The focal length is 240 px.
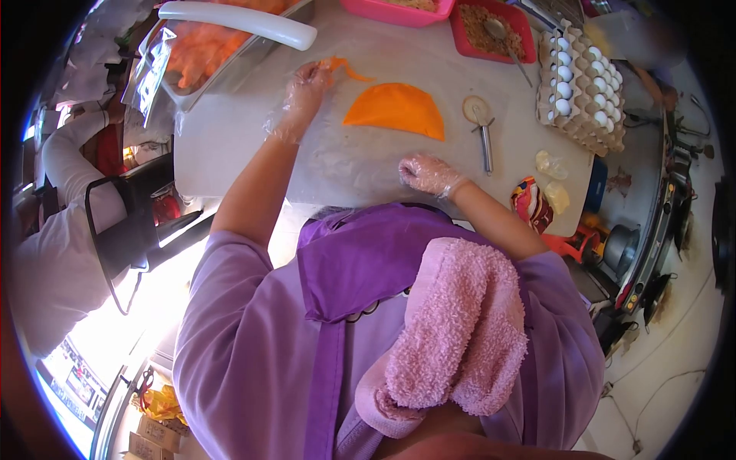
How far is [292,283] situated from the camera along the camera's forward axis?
0.219 meters

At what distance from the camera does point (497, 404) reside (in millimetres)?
97

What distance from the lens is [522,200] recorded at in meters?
0.503

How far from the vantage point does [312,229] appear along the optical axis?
0.484 meters

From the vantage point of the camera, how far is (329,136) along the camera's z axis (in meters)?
0.435

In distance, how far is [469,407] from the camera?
10.4 cm

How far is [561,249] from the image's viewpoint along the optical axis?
100.1 centimetres

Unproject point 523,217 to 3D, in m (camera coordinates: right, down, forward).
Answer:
(0.389, -0.048, 0.515)

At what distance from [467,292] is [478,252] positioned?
22 mm

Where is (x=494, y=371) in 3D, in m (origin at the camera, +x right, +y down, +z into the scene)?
(0.072, 0.081, 0.109)

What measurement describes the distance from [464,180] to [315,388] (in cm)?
36.8

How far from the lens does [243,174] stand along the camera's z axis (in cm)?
29.9

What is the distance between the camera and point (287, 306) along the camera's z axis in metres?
0.184

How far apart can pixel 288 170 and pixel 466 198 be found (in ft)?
0.962

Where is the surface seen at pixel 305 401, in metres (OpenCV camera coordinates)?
(-0.046, 0.112, 0.125)

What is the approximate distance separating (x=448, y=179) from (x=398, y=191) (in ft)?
0.424

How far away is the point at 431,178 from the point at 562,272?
271 mm
